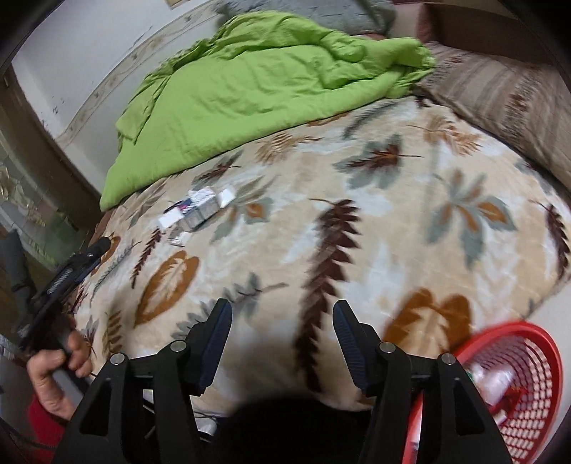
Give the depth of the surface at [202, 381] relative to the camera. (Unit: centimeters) Depth: 6.1 cm.
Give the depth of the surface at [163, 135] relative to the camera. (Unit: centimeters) Depth: 56.2 cm.
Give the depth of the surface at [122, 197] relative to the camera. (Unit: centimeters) Depth: 65.7 cm.
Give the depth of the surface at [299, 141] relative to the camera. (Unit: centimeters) Depth: 40.8 cm.
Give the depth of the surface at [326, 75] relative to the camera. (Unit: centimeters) Depth: 48.4 cm.
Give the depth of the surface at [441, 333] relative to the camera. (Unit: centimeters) Depth: 15.5 cm.
